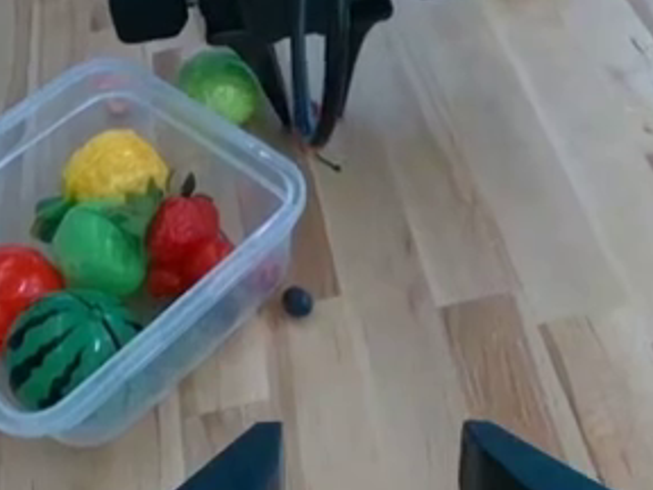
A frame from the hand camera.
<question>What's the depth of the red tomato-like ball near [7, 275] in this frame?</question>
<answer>35.2 cm</answer>
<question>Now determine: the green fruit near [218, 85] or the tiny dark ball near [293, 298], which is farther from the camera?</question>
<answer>the green fruit</answer>
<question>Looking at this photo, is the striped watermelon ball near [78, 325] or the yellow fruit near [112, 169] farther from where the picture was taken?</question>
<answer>the yellow fruit</answer>
